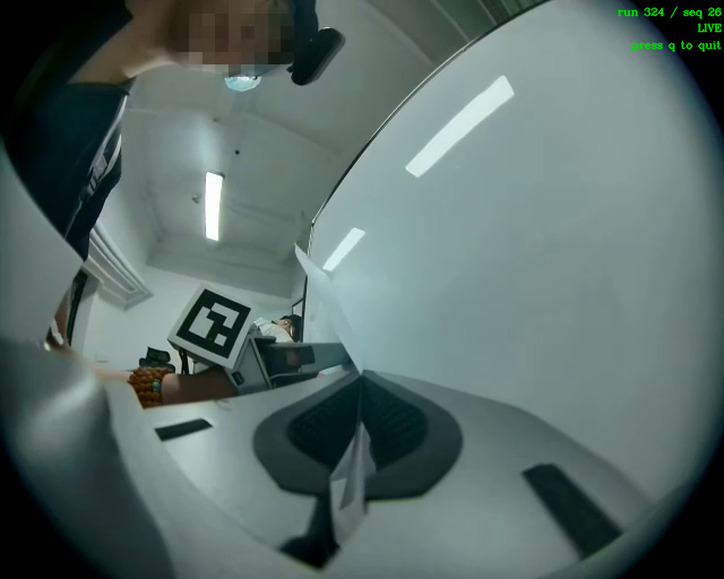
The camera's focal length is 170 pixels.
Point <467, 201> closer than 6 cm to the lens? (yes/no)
no

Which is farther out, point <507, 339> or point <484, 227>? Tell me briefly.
Of point <507, 339> and point <484, 227>, the more remote from the camera is point <484, 227>.

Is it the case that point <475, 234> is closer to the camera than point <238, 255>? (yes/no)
yes

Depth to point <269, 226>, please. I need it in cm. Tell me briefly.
From the lens, point <269, 226> is about 254.0 cm away.

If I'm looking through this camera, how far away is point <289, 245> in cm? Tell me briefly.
The camera sees point <289, 245> at a depth of 306.7 cm.

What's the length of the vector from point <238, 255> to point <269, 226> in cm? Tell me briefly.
Point <238, 255> and point <269, 226> are 98.0 cm apart.

